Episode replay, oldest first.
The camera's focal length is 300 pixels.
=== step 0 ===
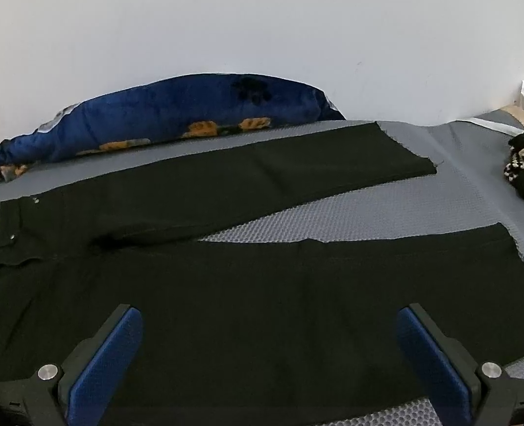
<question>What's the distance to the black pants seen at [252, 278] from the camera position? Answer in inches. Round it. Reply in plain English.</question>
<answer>The depth is 12 inches.</answer>
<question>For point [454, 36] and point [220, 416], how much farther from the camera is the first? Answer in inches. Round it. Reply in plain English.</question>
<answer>Point [454, 36] is 14 inches farther back.</answer>
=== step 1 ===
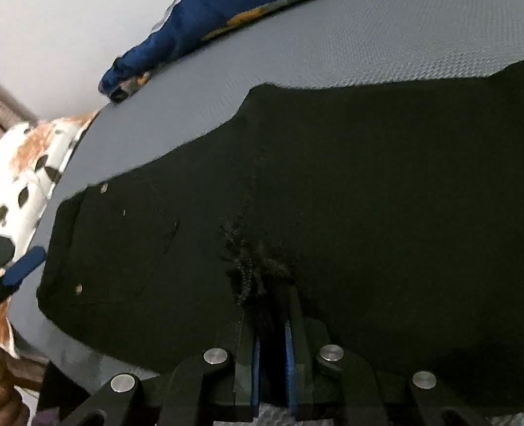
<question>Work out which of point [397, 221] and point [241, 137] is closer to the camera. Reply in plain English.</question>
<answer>Point [397, 221] is closest.</answer>
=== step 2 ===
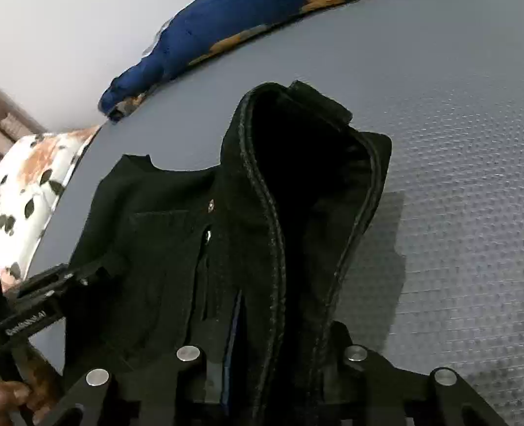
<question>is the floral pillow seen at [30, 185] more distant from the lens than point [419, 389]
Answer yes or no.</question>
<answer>Yes.</answer>
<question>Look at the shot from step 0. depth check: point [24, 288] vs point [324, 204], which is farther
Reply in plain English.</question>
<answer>Point [324, 204] is deeper.</answer>
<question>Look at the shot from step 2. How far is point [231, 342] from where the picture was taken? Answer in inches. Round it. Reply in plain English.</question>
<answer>3 inches from the camera.</answer>
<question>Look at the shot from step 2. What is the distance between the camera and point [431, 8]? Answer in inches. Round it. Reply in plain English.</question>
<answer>Around 10 inches.</answer>
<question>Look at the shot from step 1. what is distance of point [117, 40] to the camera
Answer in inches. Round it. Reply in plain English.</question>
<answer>The camera is 24 inches from point [117, 40].</answer>
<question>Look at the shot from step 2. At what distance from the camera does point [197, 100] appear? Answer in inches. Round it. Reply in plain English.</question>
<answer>It's about 17 inches away.</answer>
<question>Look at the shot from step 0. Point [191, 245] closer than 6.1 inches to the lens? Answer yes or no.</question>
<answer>No.</answer>
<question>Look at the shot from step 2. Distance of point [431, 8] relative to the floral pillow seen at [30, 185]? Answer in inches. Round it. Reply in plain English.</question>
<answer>roughly 36 inches</answer>
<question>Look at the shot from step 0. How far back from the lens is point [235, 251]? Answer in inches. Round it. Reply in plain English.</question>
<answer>The camera is 13 inches from point [235, 251].</answer>
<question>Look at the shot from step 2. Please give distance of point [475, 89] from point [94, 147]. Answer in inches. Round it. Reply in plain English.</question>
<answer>It comes to 31 inches.</answer>
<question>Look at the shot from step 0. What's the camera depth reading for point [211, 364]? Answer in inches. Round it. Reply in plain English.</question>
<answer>About 9 inches from the camera.</answer>
